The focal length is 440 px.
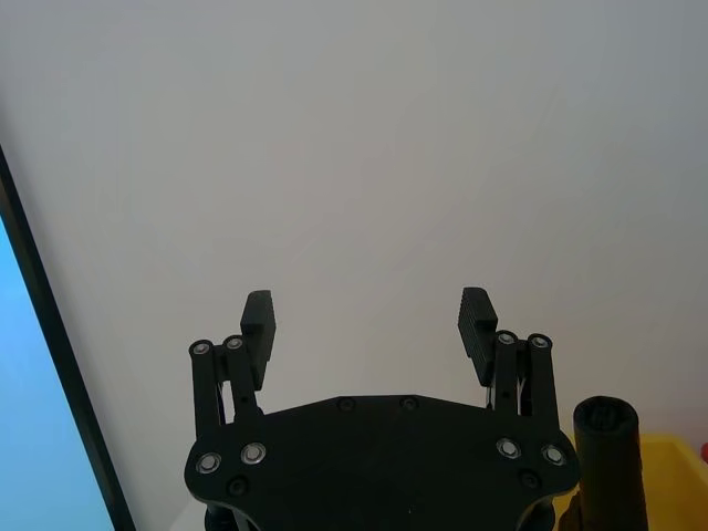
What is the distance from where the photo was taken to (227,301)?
0.483m

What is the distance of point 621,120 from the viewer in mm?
395

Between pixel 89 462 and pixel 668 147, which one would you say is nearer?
pixel 668 147

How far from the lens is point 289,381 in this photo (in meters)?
0.498

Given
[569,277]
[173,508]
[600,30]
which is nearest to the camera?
[600,30]

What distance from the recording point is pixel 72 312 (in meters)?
0.497

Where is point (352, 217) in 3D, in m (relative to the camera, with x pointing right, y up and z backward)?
(-0.003, 0.042, -0.446)

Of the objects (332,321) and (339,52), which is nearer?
(339,52)

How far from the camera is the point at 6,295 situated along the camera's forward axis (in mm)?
463

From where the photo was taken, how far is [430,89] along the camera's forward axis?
405 mm

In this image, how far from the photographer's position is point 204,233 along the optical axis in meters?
0.463

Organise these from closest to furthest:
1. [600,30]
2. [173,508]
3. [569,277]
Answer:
[600,30]
[569,277]
[173,508]

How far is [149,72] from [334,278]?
10.78 inches

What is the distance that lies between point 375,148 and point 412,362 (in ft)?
0.761

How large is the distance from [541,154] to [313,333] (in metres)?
0.296

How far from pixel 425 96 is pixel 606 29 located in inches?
6.49

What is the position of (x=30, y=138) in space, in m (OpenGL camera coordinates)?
(-0.339, 0.125, -0.450)

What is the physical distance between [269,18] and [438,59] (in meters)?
0.161

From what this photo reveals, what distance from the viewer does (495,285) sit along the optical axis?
1.485 feet

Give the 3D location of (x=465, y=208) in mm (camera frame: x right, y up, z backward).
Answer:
(109, 50, -434)

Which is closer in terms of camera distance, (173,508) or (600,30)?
(600,30)

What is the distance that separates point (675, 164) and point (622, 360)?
20.3cm

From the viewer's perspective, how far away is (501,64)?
39.4 cm
